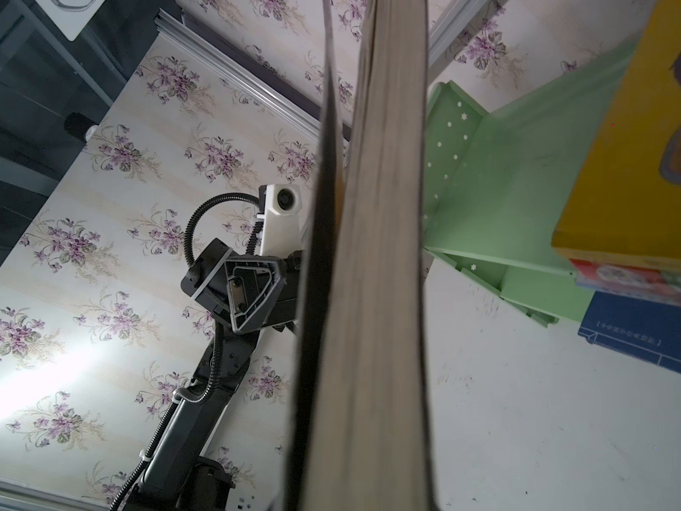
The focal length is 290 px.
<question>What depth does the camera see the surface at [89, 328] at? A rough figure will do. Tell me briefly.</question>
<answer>Approximately 69cm.</answer>
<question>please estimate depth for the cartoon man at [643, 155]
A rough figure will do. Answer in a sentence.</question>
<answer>The cartoon man at [643, 155] sits about 13cm away.</answer>
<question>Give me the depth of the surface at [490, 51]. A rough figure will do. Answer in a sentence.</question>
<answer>Its depth is about 48cm.</answer>
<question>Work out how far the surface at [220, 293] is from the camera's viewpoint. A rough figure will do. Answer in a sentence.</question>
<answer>The surface at [220, 293] sits about 36cm away.</answer>
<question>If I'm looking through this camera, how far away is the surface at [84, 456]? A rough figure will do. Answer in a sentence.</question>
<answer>It's roughly 68cm from the lens.</answer>
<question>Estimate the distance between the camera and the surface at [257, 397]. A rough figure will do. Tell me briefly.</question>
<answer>Approximately 79cm.</answer>
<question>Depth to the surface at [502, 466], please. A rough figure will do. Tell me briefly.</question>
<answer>44cm or so.</answer>
